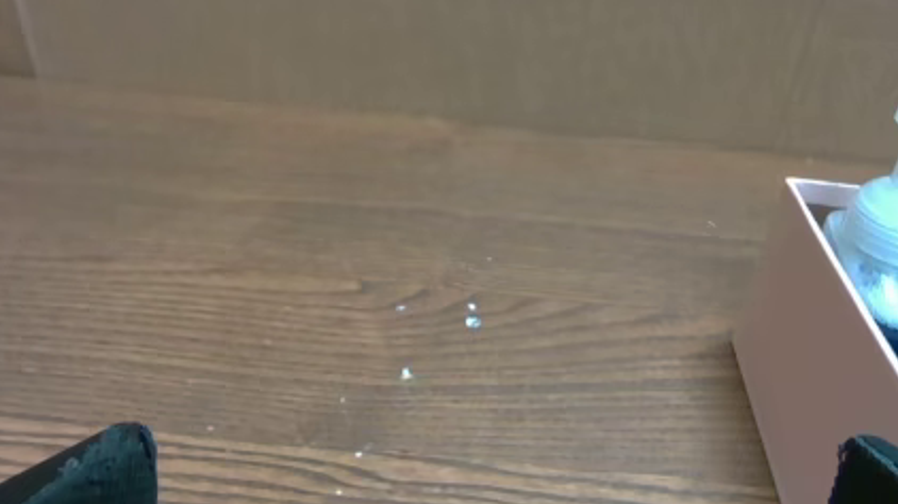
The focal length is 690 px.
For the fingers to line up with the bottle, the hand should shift 14.8 centimetres to the right.
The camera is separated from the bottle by 25.7 centimetres.
